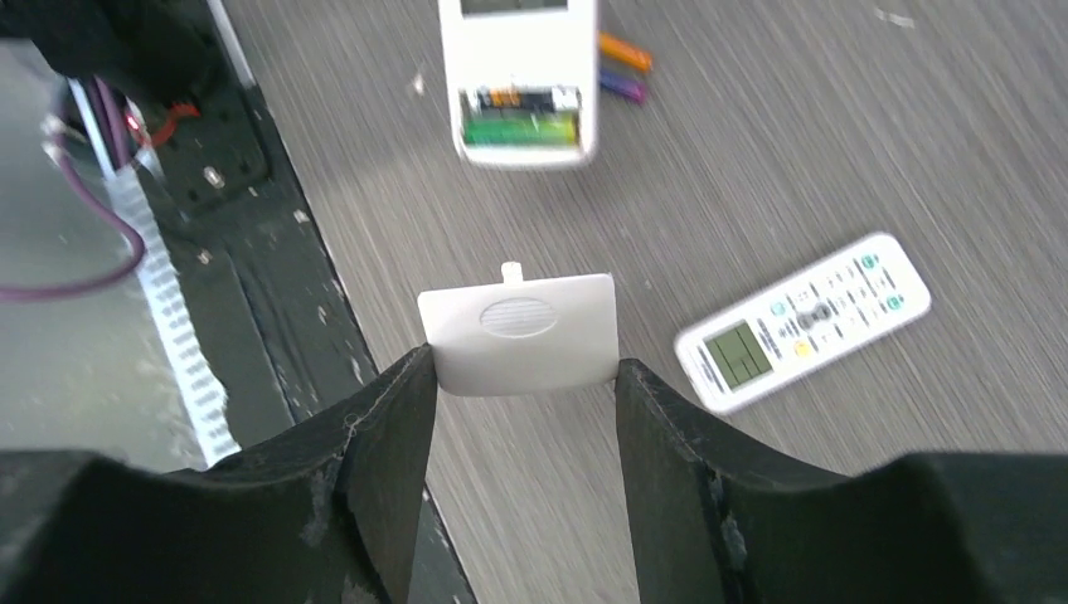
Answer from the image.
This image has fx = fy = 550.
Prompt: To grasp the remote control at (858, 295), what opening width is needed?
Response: 5.0 cm

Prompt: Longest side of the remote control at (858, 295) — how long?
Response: 13.2 cm

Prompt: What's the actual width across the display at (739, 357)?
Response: 2.6 cm

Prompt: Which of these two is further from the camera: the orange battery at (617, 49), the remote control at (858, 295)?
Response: The orange battery

